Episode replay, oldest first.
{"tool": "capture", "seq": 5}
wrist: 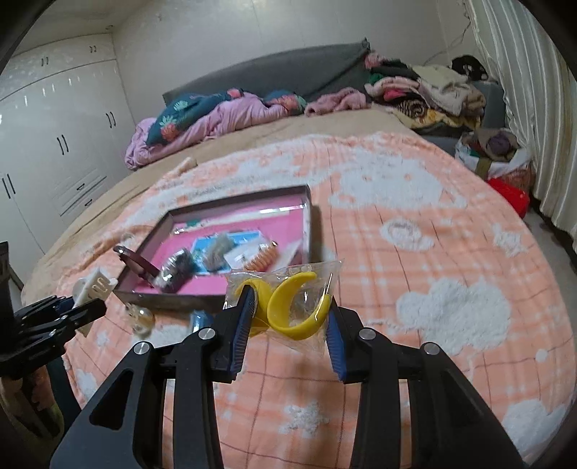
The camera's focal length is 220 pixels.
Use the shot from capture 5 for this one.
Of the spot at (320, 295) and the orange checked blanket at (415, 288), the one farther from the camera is the orange checked blanket at (415, 288).
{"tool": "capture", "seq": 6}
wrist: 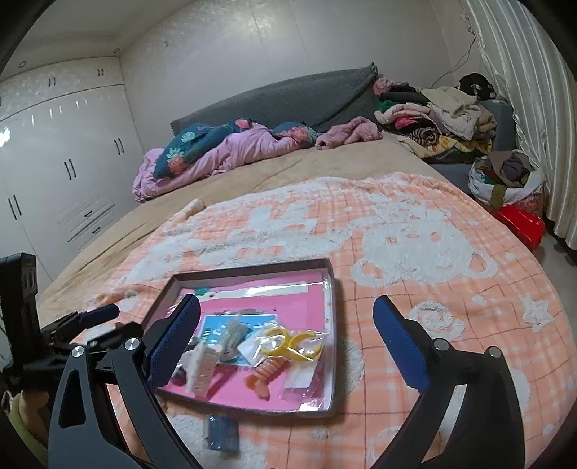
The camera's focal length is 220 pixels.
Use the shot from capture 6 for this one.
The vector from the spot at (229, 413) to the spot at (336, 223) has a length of 0.420 metres.
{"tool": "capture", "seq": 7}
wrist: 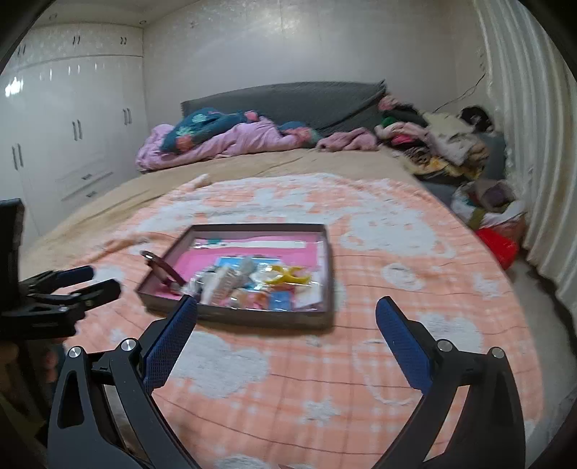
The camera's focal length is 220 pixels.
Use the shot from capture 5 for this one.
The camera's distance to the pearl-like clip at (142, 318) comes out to 0.236 metres.
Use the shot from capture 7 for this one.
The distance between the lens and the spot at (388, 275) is 0.340 metres.
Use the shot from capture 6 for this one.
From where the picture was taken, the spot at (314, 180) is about 0.748 metres away.
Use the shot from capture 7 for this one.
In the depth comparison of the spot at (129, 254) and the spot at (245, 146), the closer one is the spot at (129, 254).
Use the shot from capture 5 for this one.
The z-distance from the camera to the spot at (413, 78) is 1.140 metres.
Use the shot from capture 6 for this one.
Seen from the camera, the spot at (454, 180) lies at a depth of 1.114 metres.
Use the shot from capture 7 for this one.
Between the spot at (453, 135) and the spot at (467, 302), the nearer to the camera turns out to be the spot at (467, 302).
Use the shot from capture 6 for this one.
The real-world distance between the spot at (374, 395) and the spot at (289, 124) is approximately 1.565 metres.
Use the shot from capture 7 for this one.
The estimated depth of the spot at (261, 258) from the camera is 0.409 metres.
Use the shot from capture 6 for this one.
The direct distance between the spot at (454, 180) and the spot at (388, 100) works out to 0.765 metres.
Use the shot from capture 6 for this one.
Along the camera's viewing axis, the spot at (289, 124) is 1.414 metres out.
